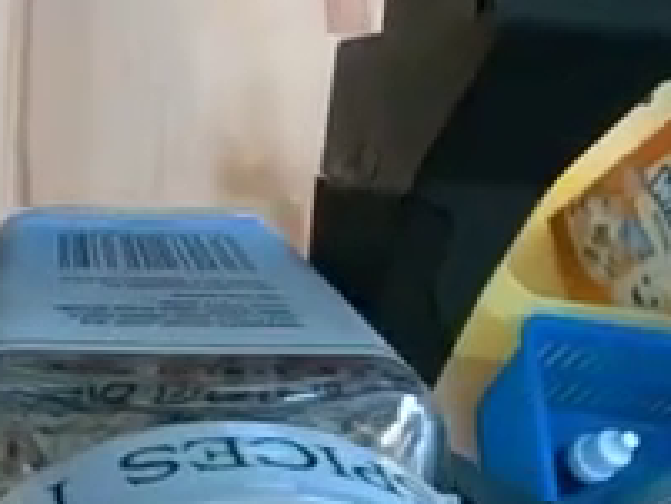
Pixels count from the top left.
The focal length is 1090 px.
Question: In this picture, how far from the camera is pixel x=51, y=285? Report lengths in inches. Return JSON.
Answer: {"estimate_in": 4.2}

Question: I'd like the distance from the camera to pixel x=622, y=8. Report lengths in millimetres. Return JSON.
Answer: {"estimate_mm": 119}

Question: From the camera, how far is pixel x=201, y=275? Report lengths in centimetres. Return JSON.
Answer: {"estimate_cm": 11.3}

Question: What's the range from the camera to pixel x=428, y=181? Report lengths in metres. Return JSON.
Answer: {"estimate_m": 0.127}

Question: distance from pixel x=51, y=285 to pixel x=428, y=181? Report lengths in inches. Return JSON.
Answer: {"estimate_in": 1.8}

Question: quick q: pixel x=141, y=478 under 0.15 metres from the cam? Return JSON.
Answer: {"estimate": true}

